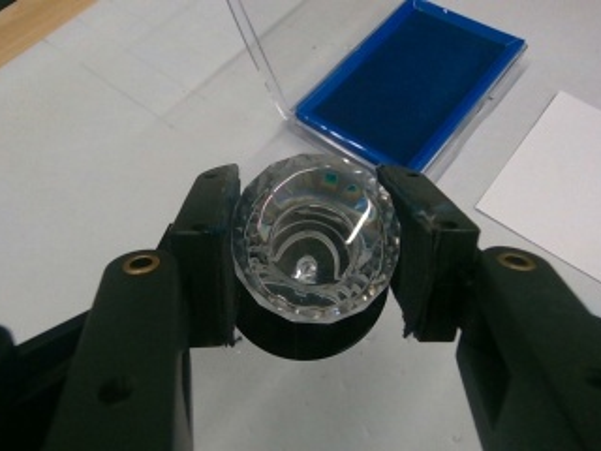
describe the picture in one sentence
A black two-jaw gripper holds a round, faceted clear object with a black base over a pale tabletop, with an open blue pad in a clear case and a white sheet nearby.
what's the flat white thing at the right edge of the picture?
It looks like a piece of white paper or card.
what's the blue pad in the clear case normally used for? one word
Inking
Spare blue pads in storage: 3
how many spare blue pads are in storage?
3 spare pads
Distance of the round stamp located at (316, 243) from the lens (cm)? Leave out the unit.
9.8
